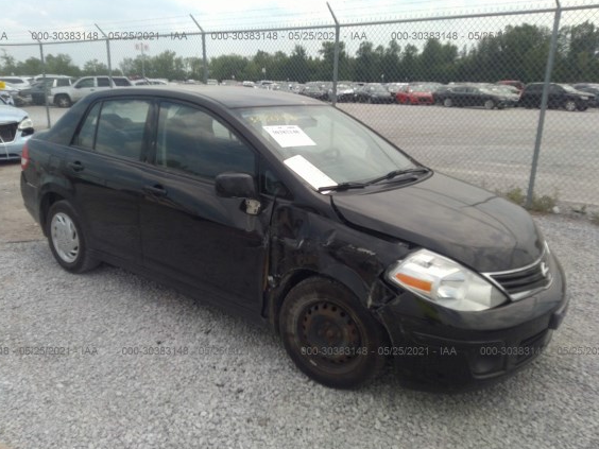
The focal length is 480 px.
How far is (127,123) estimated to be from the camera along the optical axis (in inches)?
148

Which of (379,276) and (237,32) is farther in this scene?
(237,32)

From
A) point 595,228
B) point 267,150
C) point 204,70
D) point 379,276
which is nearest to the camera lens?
point 379,276

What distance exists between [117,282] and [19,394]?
1546 millimetres

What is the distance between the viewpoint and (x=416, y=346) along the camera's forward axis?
2.41m

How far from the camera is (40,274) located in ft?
14.3

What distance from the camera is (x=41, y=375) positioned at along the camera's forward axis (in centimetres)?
290

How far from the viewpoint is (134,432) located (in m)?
2.45

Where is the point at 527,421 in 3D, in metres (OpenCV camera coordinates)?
(1.21, 1.05, 2.59)

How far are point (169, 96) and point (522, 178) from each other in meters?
6.89

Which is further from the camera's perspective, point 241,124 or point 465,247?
point 241,124

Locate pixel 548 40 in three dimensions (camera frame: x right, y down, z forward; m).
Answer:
(3.05, -2.25, 5.94)

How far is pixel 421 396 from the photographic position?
2.78m

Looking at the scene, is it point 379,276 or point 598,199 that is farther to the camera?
point 598,199

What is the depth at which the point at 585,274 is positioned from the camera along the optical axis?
4.47 m

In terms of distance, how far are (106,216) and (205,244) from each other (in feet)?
3.68

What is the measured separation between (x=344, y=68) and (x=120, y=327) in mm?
5423

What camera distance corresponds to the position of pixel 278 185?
286 cm

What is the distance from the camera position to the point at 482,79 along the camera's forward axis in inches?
275

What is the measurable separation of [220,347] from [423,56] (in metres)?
5.60

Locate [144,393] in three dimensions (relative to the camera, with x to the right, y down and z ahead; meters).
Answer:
(-0.88, 0.96, 2.75)

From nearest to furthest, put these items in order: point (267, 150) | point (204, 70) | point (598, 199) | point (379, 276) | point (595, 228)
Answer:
1. point (379, 276)
2. point (267, 150)
3. point (595, 228)
4. point (598, 199)
5. point (204, 70)

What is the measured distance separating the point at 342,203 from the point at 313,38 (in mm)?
5451
